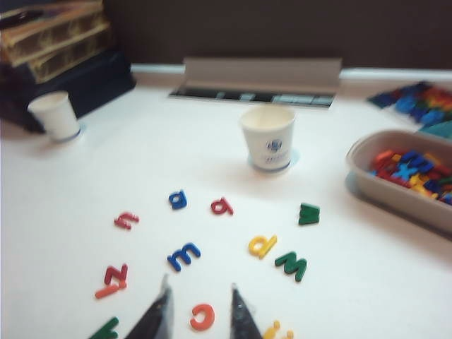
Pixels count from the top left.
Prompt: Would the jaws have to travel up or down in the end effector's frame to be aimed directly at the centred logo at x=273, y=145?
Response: down

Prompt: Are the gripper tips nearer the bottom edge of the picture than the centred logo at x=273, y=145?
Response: yes

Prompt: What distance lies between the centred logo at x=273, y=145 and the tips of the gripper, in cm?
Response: about 33.0 cm

